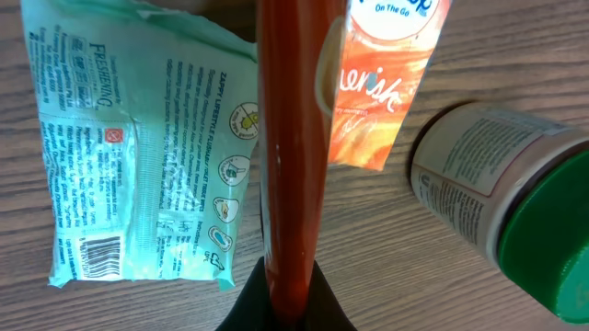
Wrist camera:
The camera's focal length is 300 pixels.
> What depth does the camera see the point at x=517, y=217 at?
I'd say 0.106 meters.
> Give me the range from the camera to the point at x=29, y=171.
Roughly 0.117 meters.
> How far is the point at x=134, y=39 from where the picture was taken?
It's about 0.089 meters away.
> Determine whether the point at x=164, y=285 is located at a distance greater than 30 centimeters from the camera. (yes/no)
No.
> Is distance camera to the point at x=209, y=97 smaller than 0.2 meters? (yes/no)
Yes.
